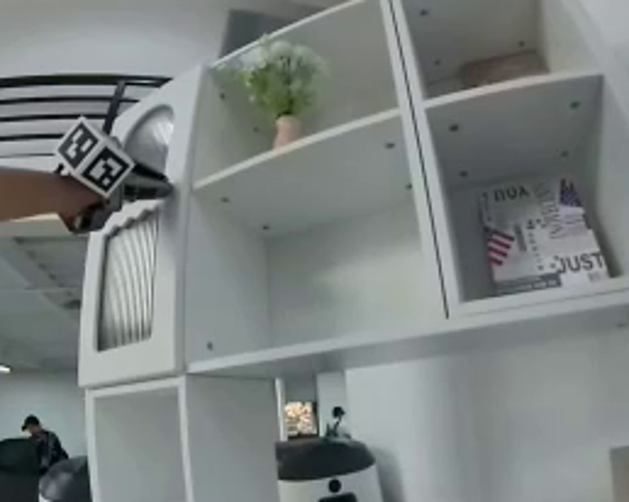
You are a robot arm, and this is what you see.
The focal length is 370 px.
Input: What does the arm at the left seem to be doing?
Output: Opening or closing a cabinet door
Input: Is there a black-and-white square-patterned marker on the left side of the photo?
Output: Yes, there is a black-and-white patterned marker on the left.
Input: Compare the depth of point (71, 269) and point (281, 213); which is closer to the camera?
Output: Pretty sure it's point (281, 213).
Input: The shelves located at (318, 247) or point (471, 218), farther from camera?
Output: The shelves located at (318, 247).
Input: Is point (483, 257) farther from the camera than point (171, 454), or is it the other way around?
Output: Point (171, 454) is more distant.
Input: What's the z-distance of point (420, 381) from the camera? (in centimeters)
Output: It's roughly 121.8 cm from the lens.
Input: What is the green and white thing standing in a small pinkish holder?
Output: A bunch of flowers
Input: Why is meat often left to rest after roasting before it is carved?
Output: Resting helps the meat hold on to its juices when it is cut.
